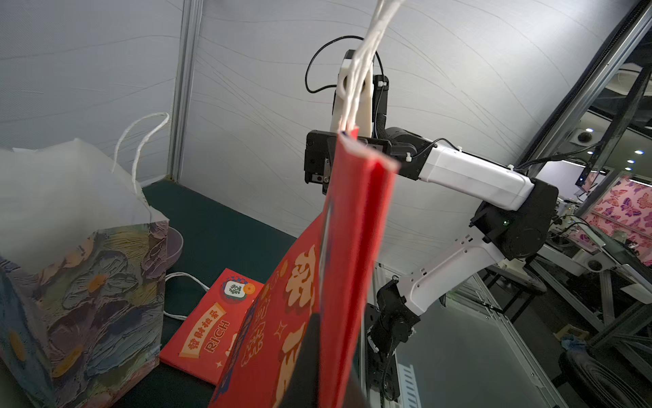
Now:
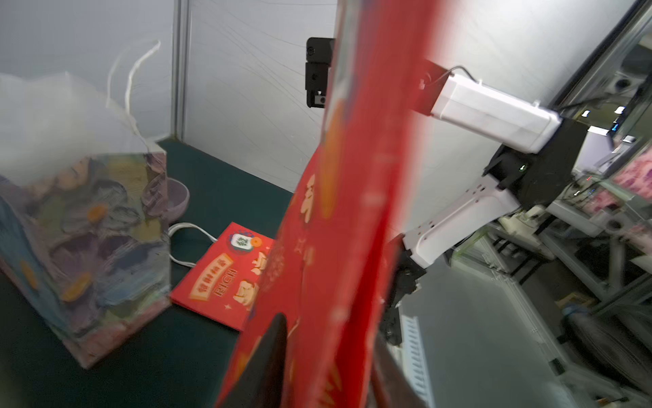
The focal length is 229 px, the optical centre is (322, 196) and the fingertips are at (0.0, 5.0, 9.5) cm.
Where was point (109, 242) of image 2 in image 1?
[105, 310]
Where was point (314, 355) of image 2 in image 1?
out of view
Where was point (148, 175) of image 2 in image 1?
[150, 242]
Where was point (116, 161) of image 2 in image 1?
[121, 233]
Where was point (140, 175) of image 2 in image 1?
[142, 243]
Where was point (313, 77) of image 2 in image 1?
[311, 161]
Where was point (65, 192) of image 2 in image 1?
[69, 270]
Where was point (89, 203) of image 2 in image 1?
[90, 275]
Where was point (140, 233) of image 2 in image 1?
[137, 297]
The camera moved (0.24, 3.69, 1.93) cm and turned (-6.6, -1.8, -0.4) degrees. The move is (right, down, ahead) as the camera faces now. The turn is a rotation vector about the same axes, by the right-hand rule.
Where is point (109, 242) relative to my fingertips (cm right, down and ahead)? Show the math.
Same point in image 1: (105, 310)
Lens distortion: small, but non-square pixels can throw off triangulation
Depth ≈ 23.9 cm
Right of the camera ≈ -22.3 cm
Down from the camera ≈ 4.5 cm
From the fingertips = (right, down, depth) - fingertips = (-22.3, 4.5, 23.9) - (0.0, 5.0, 9.5) = (-22.3, -0.5, 14.4) cm
Is that point where the fingertips would close? no
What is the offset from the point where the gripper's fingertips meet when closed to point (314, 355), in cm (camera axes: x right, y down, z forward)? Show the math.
Same point in image 1: out of view, so can't triangulate
Depth ≈ 6.7 cm
Right of the camera ≈ -0.2 cm
Down from the camera ≈ 4.4 cm
From the fingertips = (right, down, depth) - fingertips = (-0.2, 4.4, 6.7) - (0.0, 5.0, 9.5) = (-0.2, -0.6, -2.8) cm
Is that point where the fingertips would close? no
